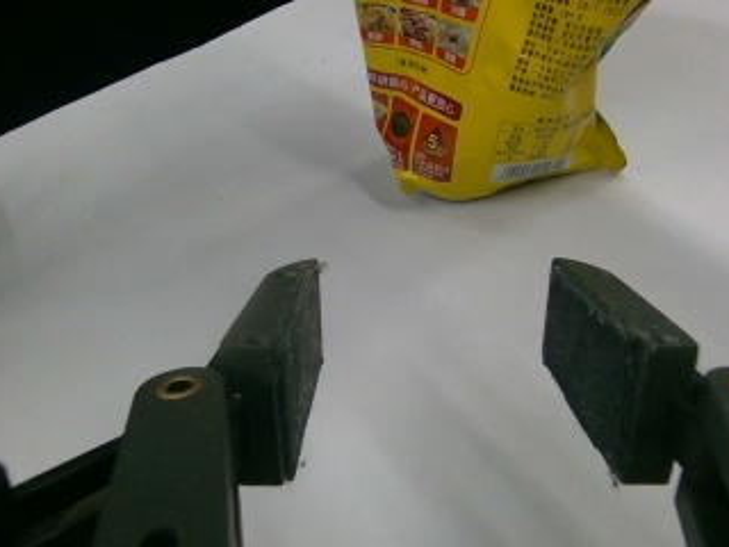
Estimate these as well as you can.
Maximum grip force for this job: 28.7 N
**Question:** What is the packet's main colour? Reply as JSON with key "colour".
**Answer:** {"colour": "yellow"}

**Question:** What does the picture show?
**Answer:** Two dark gripper fingers are open above a white surface, with a printed food packet standing beyond them.

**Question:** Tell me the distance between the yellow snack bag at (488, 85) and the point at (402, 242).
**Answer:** 2.8 inches

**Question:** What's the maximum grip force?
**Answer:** The maximum grip force is 28.7 N.

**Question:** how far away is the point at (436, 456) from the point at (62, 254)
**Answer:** 8.2 inches

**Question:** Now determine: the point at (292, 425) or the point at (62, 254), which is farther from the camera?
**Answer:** The point at (62, 254)

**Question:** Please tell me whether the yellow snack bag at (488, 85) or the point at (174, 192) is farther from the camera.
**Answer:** The point at (174, 192)

